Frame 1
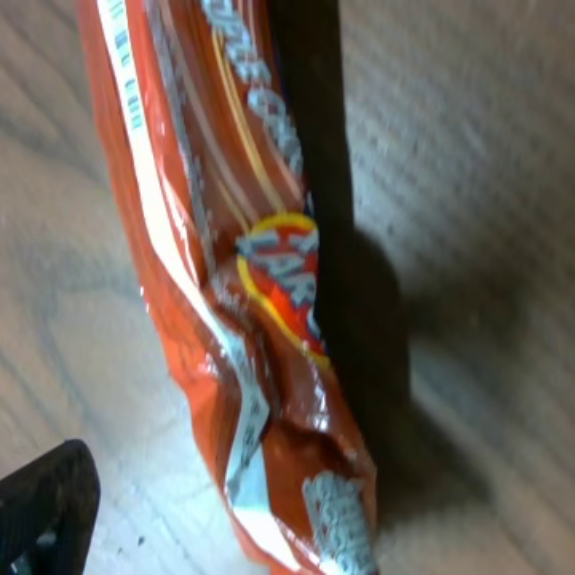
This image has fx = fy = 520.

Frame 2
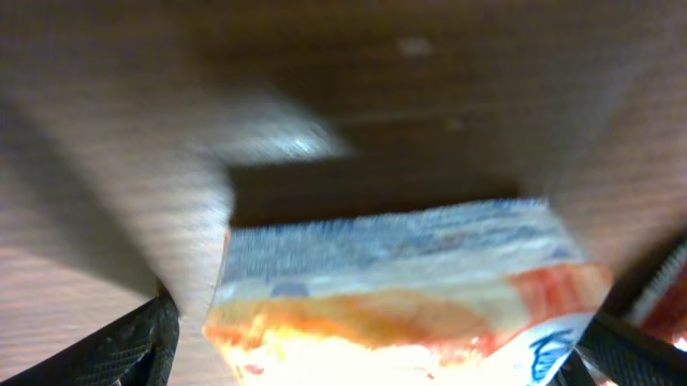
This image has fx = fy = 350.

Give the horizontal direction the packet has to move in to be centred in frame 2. left
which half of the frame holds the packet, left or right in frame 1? left
